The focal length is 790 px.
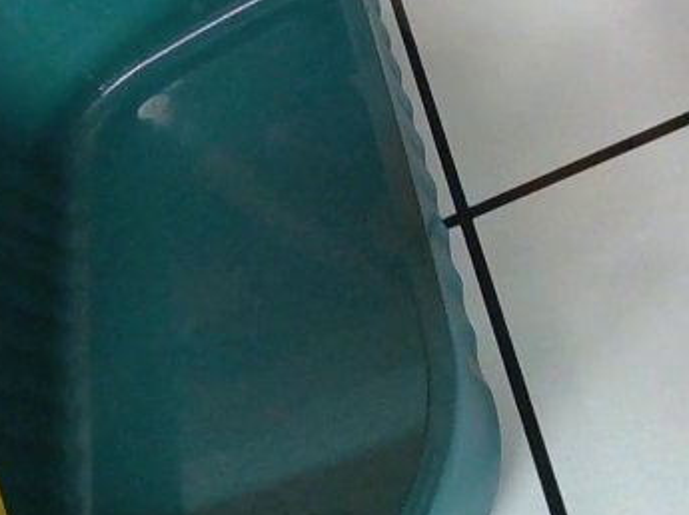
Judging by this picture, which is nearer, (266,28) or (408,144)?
(408,144)

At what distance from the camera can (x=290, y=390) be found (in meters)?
0.23

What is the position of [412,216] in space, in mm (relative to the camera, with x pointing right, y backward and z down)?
(14, -156, -8)

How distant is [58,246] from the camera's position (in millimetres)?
288

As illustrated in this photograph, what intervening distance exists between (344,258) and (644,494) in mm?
105

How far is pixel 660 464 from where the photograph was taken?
7.10 inches

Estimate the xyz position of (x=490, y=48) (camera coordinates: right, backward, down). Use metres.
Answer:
(0.047, -0.247, -0.067)

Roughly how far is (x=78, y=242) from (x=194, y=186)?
0.164 feet

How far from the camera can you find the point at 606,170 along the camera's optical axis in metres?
0.21

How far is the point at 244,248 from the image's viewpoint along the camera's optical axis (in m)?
0.26

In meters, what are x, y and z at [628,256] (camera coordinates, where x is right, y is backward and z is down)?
(0.073, -0.201, 0.000)

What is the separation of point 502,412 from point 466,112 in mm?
93

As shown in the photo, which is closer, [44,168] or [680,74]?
[680,74]

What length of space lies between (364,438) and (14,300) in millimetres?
128

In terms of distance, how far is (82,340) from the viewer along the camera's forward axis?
0.903 ft

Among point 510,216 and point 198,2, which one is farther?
point 198,2

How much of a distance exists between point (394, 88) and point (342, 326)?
7.7 cm

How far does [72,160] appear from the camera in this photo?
307 millimetres

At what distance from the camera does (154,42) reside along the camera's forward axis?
310 mm

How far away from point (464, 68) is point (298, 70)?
2.47 inches

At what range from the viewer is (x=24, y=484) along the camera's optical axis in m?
0.24

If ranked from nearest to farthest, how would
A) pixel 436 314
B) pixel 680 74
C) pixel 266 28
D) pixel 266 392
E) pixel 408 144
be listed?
pixel 436 314
pixel 408 144
pixel 680 74
pixel 266 392
pixel 266 28

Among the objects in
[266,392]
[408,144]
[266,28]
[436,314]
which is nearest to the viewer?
[436,314]
